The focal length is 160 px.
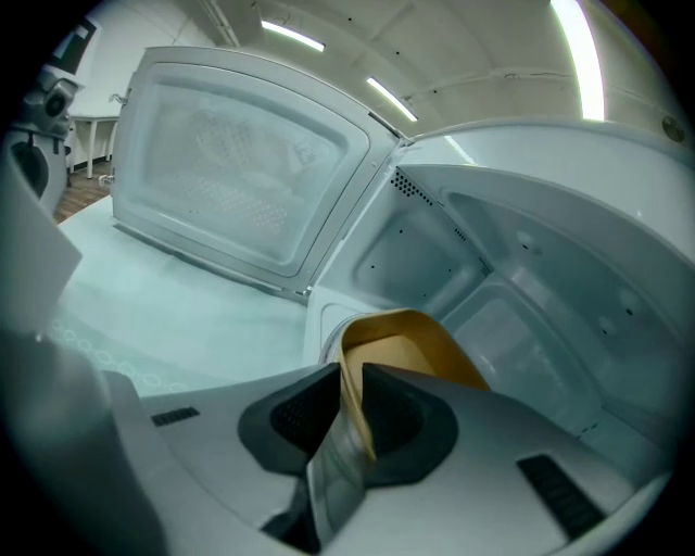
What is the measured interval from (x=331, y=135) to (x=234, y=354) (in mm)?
243

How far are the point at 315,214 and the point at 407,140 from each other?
12.9 centimetres

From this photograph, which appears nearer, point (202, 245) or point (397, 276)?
point (202, 245)

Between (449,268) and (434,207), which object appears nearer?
(434,207)

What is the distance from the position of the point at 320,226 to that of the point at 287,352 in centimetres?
15.6

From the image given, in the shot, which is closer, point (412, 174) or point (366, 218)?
point (412, 174)

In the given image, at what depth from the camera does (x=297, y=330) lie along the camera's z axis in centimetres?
21.1

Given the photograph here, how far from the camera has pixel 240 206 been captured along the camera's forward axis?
0.155 meters

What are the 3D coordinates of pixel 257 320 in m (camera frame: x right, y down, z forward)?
(-0.117, 0.051, 0.189)

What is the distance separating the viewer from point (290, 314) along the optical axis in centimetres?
22.5

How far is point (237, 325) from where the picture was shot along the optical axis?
16.8 centimetres

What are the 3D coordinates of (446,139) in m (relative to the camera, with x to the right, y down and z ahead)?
(0.066, -0.098, 0.082)

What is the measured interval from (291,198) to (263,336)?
0.535 ft

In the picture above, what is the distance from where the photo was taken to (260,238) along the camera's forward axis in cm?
18.6

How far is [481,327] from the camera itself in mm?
247

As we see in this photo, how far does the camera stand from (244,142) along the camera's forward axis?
0.115 metres

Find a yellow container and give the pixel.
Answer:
(406, 337)

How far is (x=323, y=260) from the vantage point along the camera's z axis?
21.5cm
